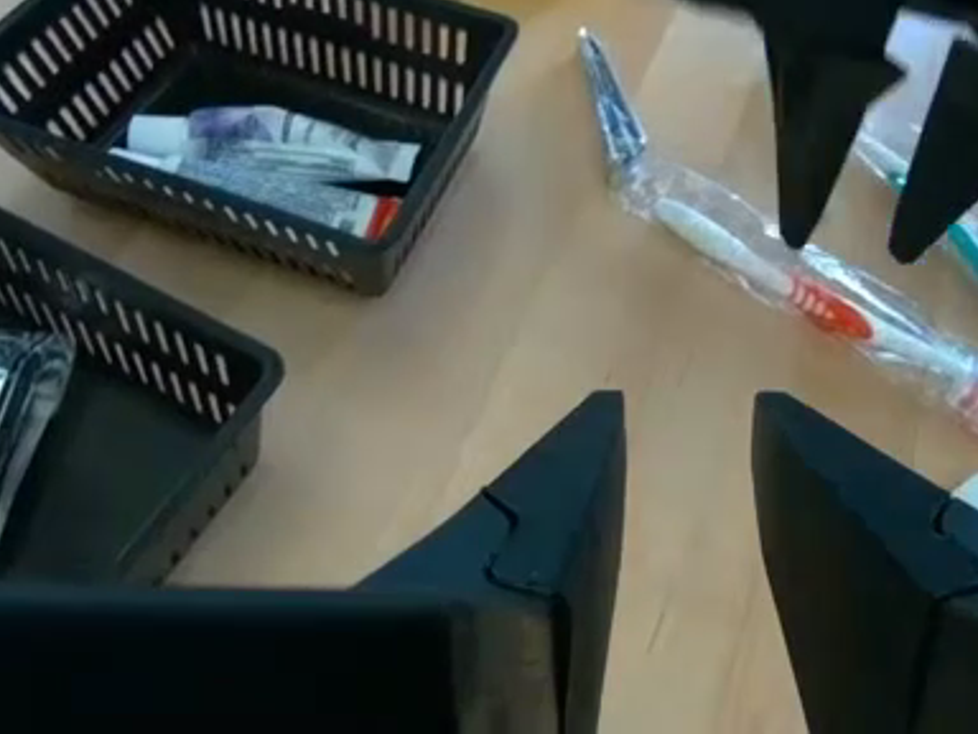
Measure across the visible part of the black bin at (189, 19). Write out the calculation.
Actual span ≈ 15.6 cm
Edges: (13, 12), (457, 162)
Span in the image = √((457 - 13)² + (162 - 12)²) = 469 px
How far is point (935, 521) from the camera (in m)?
0.069
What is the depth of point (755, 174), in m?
0.341
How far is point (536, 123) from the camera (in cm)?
34.3
